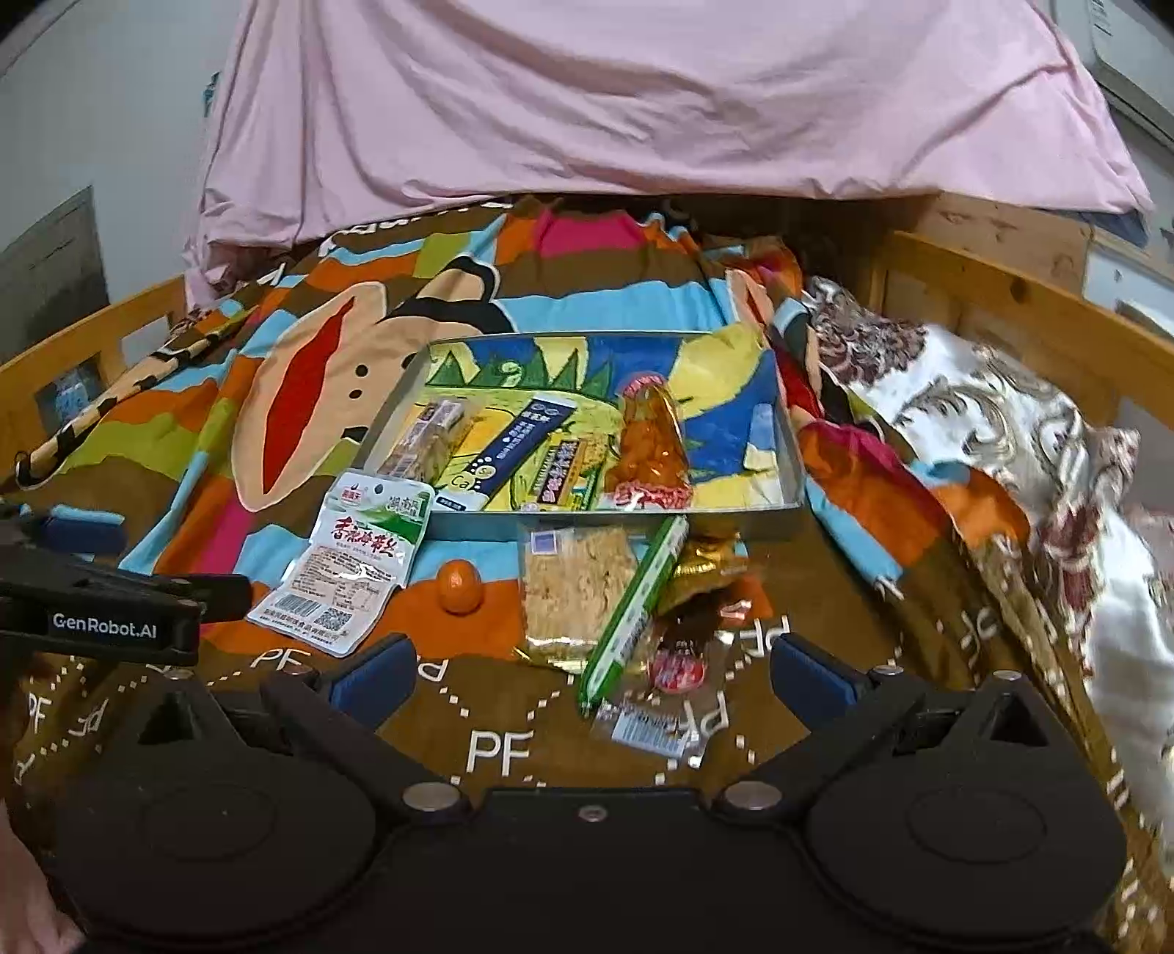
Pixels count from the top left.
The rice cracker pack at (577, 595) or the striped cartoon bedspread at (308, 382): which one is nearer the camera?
The rice cracker pack, by the look of it.

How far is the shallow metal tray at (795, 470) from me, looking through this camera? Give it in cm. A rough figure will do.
38 cm.

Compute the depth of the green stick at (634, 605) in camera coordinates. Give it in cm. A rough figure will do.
The depth is 29 cm.

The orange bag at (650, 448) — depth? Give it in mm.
I'd say 412 mm.

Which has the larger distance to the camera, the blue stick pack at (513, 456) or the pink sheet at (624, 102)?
The farther one is the pink sheet.

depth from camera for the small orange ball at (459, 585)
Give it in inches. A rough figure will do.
That's 13 in.

